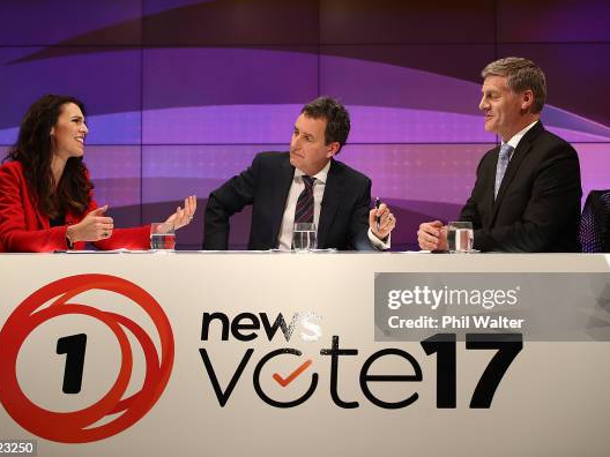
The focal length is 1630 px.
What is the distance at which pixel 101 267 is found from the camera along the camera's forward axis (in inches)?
182

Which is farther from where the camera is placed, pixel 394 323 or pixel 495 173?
pixel 495 173

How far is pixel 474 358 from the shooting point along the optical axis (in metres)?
4.49

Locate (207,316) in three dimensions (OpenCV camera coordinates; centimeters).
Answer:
(-27, 25, 456)

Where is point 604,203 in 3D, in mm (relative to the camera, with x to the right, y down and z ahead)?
(1133, -94, 6168)

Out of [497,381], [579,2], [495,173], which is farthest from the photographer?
[579,2]

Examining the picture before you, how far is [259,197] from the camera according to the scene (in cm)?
712

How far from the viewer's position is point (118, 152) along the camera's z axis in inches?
420

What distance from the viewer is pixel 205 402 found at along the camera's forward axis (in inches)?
176

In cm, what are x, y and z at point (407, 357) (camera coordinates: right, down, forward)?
(28, 36, 450)

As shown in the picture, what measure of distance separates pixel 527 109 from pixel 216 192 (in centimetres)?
161

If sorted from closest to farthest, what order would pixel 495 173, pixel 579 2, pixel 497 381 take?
pixel 497 381 → pixel 495 173 → pixel 579 2

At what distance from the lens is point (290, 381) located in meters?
4.48

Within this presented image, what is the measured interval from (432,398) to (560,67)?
646 cm

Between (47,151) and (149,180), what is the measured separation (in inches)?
163

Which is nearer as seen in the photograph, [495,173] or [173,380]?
[173,380]

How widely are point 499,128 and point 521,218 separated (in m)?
0.50

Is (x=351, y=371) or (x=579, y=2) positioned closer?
(x=351, y=371)

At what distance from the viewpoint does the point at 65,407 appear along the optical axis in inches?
176

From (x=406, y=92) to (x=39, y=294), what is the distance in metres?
6.39

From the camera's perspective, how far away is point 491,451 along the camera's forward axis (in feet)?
14.5

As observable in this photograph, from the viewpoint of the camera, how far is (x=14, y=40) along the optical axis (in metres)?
10.7

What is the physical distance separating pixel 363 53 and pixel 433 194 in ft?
3.39
